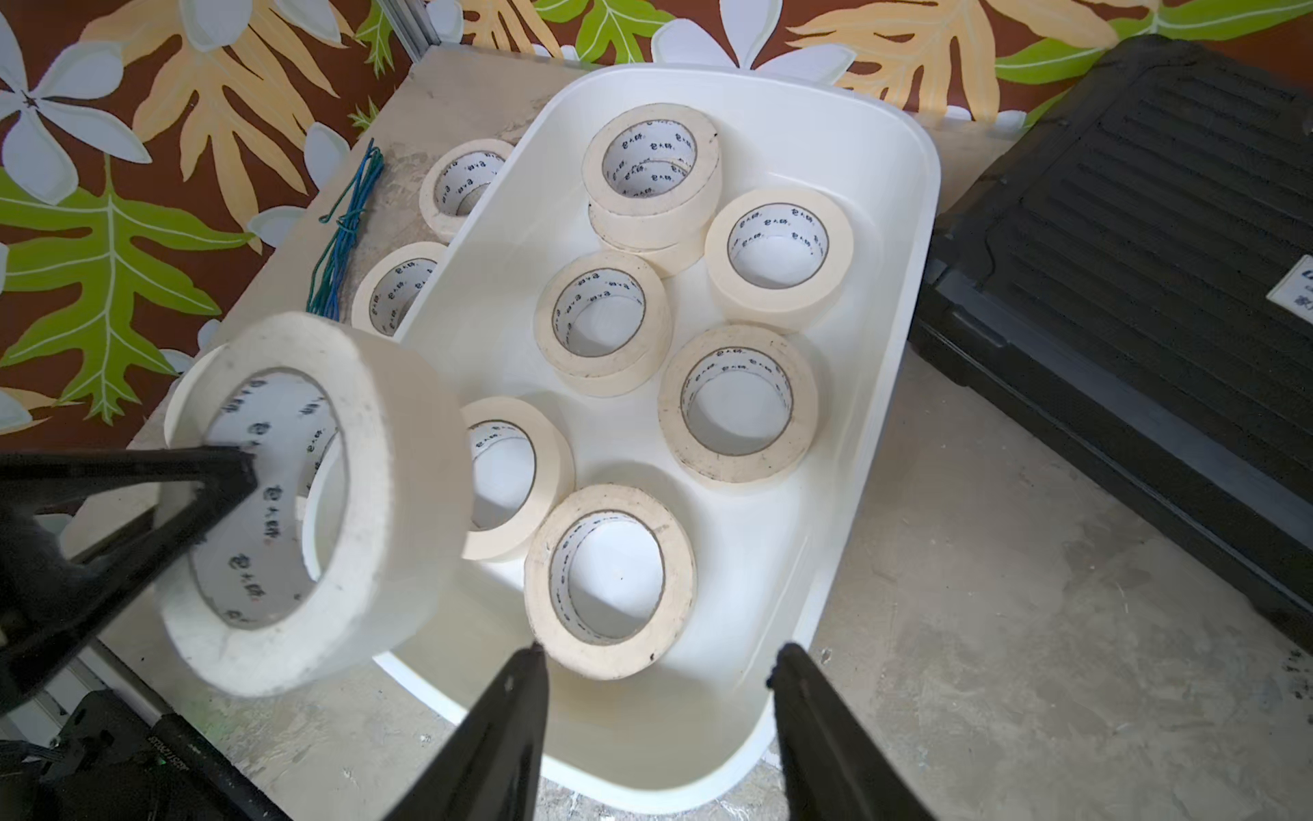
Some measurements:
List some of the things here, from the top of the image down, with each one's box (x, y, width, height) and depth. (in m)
- white plastic tray: [377, 66, 563, 746]; 0.269 m
- teal wire bundle: [306, 139, 78, 181]; 0.485 m

